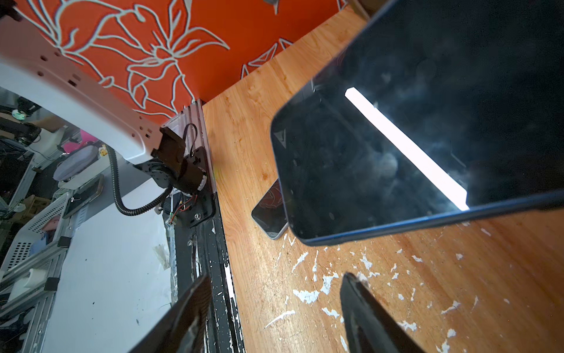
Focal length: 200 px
Prompt: Is pixel column 463, row 279 more in the foreground than pixel column 92, row 149? Return JSON.
Response: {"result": true}

Prompt: Pixel column 462, row 48 is how far from pixel column 85, row 240? (Unit: inches) No need to be exact. Return JSON.
Response: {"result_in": 32}

Prompt: what is distance of pixel column 342, row 331 to the camera
(Unit: inches) No need to be exact. Return JSON.
Response: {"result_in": 10}

